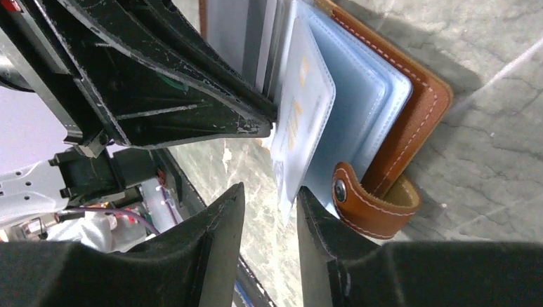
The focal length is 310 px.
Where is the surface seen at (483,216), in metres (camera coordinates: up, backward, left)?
(-0.021, -0.100, -0.071)

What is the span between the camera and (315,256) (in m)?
0.07

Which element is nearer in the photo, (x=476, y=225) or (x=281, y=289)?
(x=476, y=225)

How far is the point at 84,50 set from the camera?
133 millimetres

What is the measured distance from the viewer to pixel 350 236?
3.24 inches

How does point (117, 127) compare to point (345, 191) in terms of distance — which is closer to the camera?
point (345, 191)

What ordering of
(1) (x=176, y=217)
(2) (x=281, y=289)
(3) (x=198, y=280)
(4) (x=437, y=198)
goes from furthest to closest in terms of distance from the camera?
1. (1) (x=176, y=217)
2. (2) (x=281, y=289)
3. (4) (x=437, y=198)
4. (3) (x=198, y=280)

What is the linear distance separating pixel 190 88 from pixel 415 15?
0.356 ft

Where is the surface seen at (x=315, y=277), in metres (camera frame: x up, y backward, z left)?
(-0.026, -0.064, -0.009)

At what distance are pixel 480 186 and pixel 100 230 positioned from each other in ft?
4.99

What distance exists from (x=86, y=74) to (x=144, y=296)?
4.79 inches

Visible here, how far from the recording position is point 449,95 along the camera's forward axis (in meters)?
0.09

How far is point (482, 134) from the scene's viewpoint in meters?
0.09

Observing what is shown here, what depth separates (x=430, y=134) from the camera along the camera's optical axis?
0.11 m

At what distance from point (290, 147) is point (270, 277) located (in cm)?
19.0

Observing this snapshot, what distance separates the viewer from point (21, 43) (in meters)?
0.13

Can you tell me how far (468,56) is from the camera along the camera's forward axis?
0.289ft

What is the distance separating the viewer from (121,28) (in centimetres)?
12.8

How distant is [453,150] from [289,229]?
0.14 metres

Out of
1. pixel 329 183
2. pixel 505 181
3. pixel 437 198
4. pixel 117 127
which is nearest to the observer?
pixel 505 181

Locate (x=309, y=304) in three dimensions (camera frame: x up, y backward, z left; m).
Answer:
(-0.039, -0.078, -0.010)

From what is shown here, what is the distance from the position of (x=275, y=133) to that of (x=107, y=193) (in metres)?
0.39
